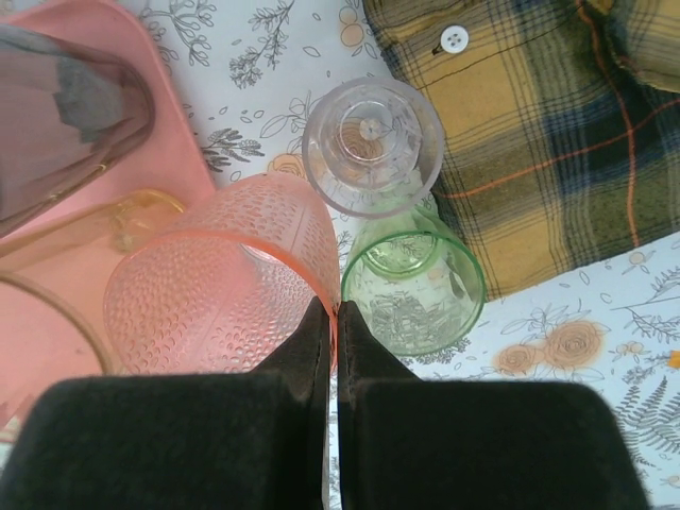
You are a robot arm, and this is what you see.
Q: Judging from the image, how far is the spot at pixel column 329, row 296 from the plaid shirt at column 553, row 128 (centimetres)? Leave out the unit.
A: 15.6
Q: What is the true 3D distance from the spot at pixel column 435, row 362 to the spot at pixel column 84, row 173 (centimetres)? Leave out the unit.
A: 26.3
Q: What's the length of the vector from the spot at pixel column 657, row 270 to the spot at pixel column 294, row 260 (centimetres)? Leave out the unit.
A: 28.2
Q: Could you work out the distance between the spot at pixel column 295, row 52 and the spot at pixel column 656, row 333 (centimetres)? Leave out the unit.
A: 31.9
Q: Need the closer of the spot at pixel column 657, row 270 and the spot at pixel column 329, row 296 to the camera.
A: spot at pixel column 329, row 296
